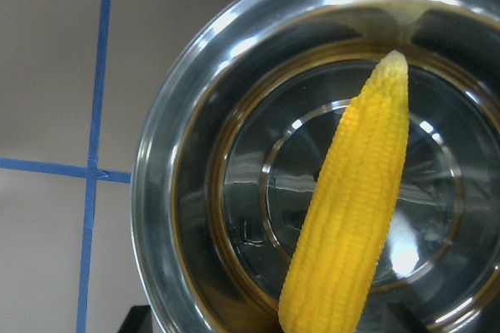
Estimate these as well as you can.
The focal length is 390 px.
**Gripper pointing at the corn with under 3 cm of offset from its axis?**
no

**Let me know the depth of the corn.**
21.3 cm

